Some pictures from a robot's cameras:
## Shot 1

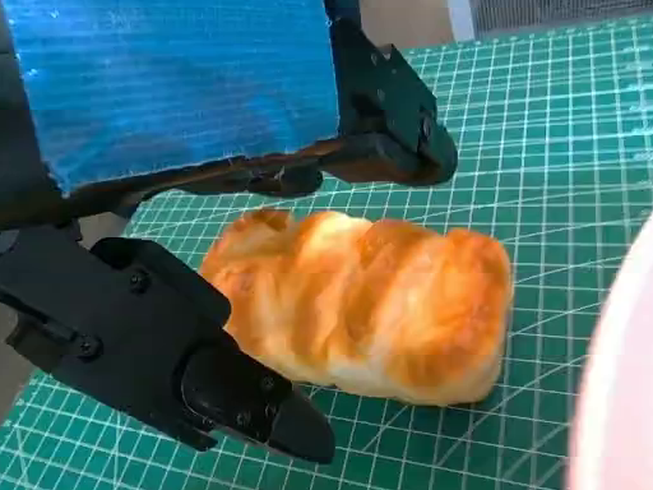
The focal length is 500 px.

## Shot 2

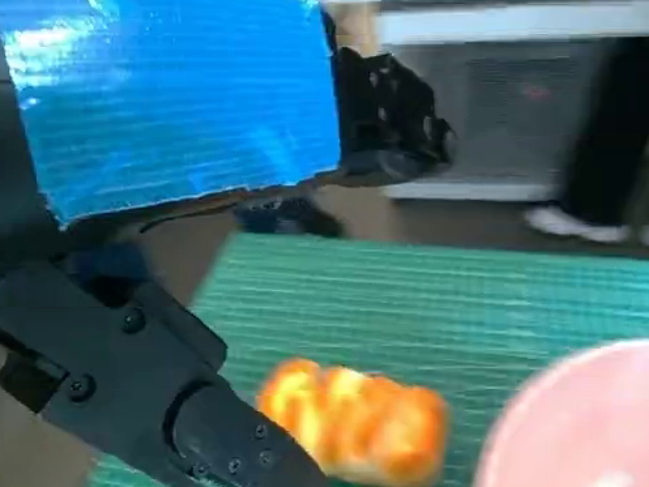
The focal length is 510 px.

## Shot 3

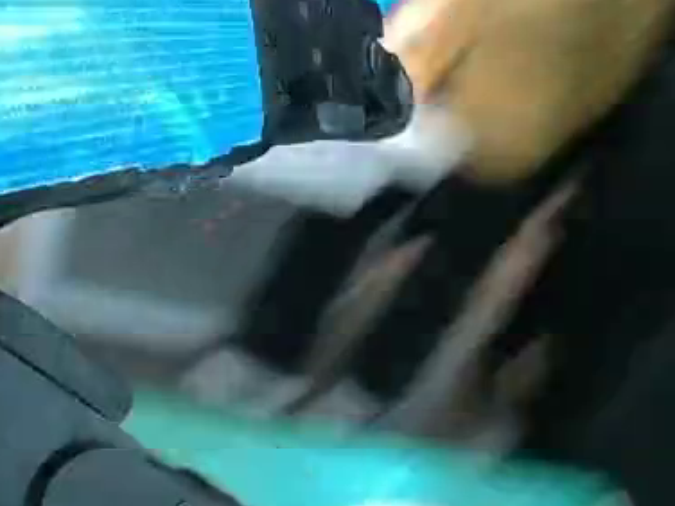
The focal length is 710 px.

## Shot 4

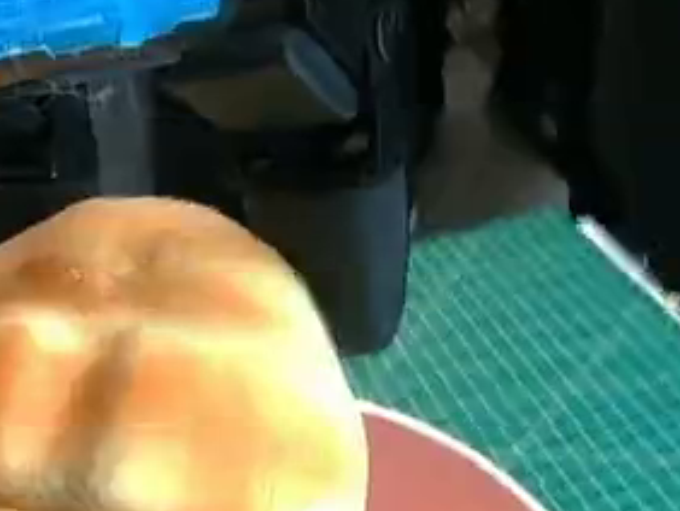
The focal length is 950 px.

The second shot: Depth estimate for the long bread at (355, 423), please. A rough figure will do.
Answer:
Depth: 11 in.
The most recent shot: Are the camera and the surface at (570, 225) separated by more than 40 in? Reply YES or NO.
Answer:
NO
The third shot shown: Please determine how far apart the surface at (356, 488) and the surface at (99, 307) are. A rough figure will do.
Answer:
45 in
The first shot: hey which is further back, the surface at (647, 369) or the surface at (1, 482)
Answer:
That's the surface at (1, 482).
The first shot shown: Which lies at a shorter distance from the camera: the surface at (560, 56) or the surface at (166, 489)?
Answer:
The surface at (166, 489) is the nearer one.
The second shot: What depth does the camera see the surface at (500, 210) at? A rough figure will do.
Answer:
It's roughly 59 in from the lens.
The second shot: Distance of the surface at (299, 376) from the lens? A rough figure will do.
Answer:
I'd say 12 in.
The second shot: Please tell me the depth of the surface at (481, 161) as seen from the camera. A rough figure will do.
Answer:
Maybe 56 in.
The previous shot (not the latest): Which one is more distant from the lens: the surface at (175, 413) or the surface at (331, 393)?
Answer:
The surface at (331, 393) is farther.
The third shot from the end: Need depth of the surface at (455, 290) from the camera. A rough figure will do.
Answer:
Somewhere near 16 in.
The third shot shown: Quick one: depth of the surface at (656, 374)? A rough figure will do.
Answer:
Approximately 29 in.
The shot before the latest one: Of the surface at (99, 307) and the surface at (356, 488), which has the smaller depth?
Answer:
Should be the surface at (356, 488).
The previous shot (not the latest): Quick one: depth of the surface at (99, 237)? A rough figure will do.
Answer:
Around 58 in.
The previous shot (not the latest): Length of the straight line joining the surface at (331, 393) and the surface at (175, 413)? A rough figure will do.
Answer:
Roughly 40 in in a straight line.
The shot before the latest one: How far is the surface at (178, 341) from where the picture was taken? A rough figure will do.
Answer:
60 in from the camera.
